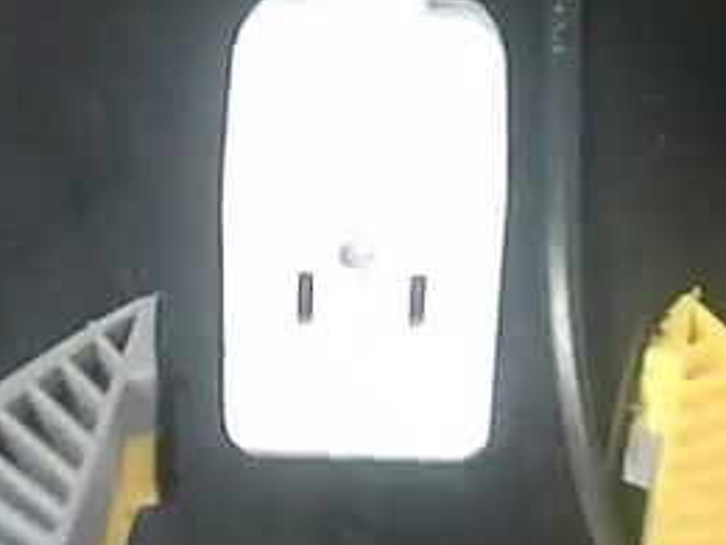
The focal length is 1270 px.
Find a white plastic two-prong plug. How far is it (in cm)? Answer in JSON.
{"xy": [369, 82], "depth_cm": 12.5}
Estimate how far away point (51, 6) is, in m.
0.145
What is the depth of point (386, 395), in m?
0.134
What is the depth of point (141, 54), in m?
0.146
